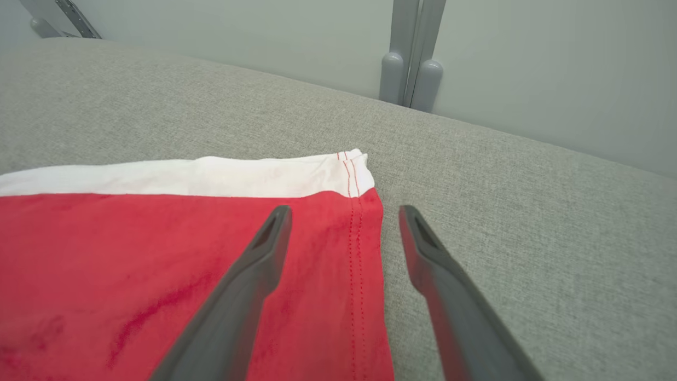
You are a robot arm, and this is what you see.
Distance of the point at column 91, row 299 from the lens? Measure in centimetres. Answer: 12.6
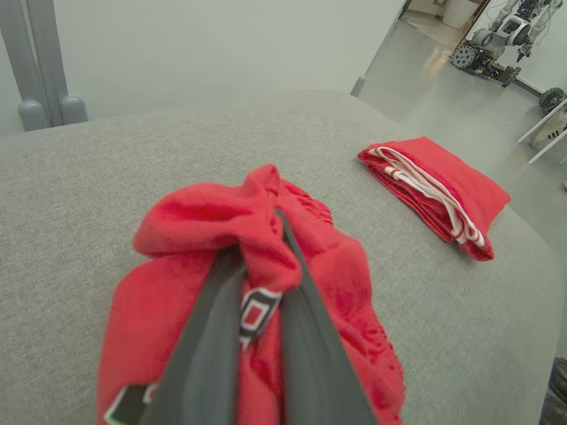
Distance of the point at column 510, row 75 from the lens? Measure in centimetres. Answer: 289.1
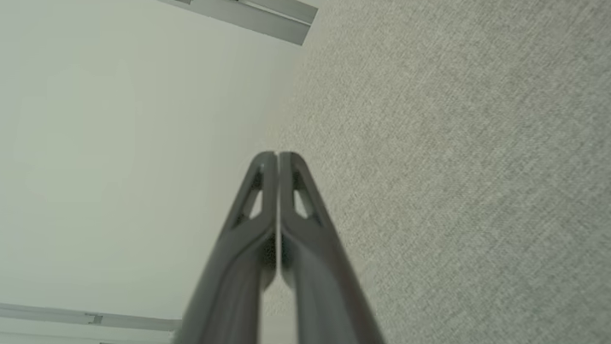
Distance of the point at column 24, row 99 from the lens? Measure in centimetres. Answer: 73.1
